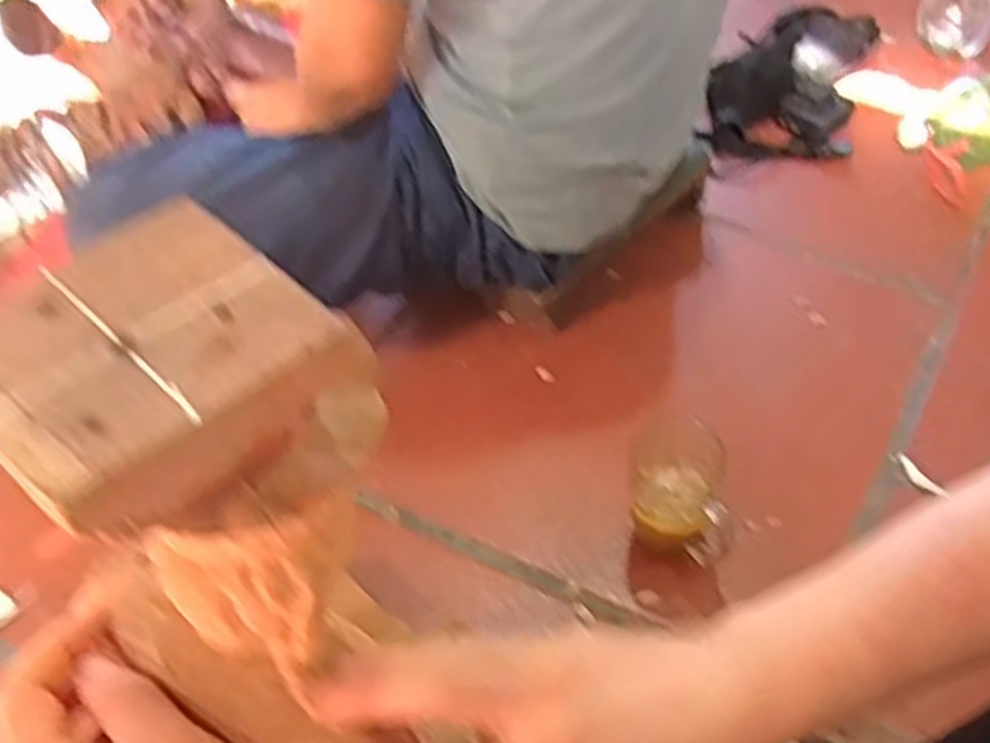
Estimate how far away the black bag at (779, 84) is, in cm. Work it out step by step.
Opposite edges: (713, 152), (874, 19)
True span ≈ 26.6 cm
Apparent span = √((874 - 713)² + (152 - 19)²) = 209 px
Focal length ≈ 940 px
Distance = focal length × true span / apparent span = 940 × 26.6 / 209 = 119.6 cm
